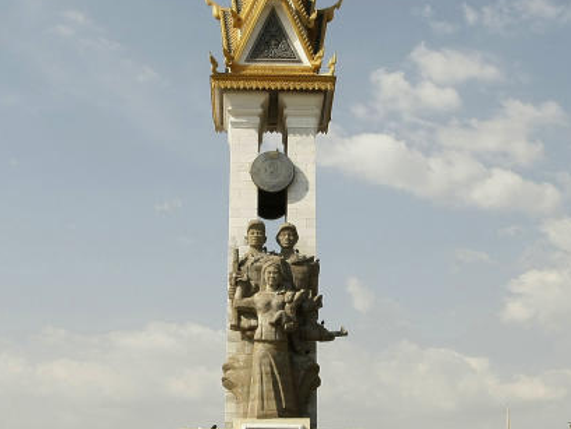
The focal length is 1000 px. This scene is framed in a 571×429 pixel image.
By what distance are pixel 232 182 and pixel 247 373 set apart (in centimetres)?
472

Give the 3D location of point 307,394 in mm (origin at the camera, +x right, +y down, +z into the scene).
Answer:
(432, 3481, 19253)

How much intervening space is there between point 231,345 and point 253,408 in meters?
2.37

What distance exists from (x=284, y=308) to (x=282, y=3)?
7.88 meters

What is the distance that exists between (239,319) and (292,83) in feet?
19.4

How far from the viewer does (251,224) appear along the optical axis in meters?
20.1

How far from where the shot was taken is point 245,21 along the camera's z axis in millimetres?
22946

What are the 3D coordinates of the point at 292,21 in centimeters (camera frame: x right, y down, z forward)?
(16, -440, 2301)

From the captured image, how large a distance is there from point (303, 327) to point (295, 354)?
0.53 metres

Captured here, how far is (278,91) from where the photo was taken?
22.4 metres

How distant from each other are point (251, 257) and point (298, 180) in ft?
9.16

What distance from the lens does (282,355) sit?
18.7m

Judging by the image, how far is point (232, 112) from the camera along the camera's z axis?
22403mm

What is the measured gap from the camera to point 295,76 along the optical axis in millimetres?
22391

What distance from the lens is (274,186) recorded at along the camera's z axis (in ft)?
70.7

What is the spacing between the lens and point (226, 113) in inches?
897

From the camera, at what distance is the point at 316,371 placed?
19359mm

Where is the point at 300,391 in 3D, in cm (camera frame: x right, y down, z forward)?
(29, 340, 1910)
